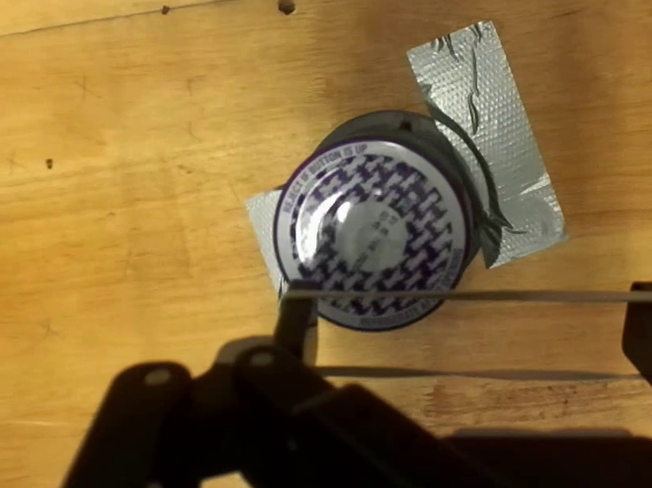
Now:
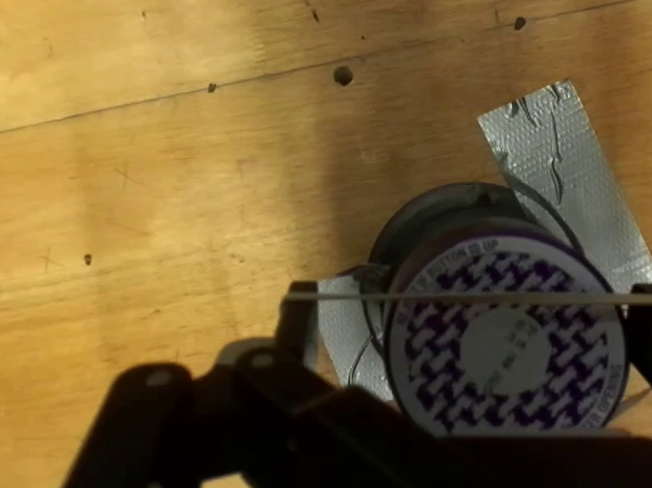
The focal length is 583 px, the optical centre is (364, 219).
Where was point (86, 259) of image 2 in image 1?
[48, 163]
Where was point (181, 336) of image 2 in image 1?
[132, 237]
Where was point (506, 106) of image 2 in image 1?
[432, 42]
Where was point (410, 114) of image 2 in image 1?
[346, 45]
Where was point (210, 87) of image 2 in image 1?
[164, 9]
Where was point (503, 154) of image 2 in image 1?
[427, 86]
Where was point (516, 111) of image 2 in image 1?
[441, 47]
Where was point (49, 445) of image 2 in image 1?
[14, 329]
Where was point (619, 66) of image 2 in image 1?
[537, 10]
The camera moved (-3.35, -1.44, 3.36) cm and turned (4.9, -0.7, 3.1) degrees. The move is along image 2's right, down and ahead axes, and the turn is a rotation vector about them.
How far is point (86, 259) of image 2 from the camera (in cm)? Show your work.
Same point in image 1: (48, 163)
Lens distortion: small
Without the rotation = (48, 163) rotated by (-4.9, 0.7, -3.1) degrees = (57, 230)
Parallax in x = 57 - 86 = -29 px
Pixels from centre = 57 - 364 = -307 px
Depth = (focal length * move right - pixels from centre * move ahead) / parallax = (583 * (-3.35) - (-307) * 3.36) / (-29) = (-1953.05 - (-1031.52)) / (-29) = -921.53 / (-29) = 31.8 cm
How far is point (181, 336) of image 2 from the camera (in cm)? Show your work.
Same point in image 1: (132, 237)
Lens distortion: small
Without the rotation = (132, 237) rotated by (-4.9, 0.7, -3.1) degrees = (141, 299)
Parallax in x = 141 - 181 = -40 px
Pixels from centre = 141 - 364 = -223 px
Depth = (focal length * move right - pixels from centre * move ahead) / parallax = (583 * (-3.35) - (-223) * 3.36) / (-40) = (-1953.05 - (-749.28)) / (-40) = -1203.77 / (-40) = 30.1 cm
